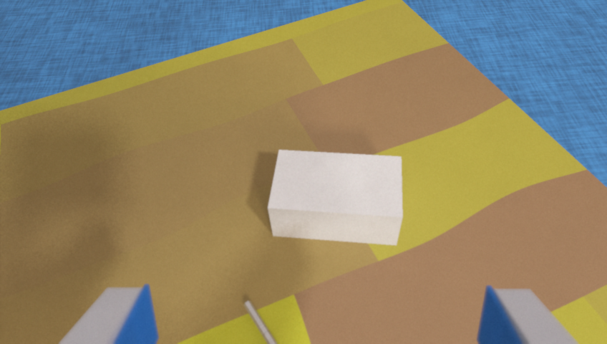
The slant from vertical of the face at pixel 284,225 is 0 deg.
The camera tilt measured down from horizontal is 51 deg.
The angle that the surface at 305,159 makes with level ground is 0 deg.
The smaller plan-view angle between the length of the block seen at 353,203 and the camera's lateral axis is 6 deg.
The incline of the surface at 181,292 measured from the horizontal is 0 deg.
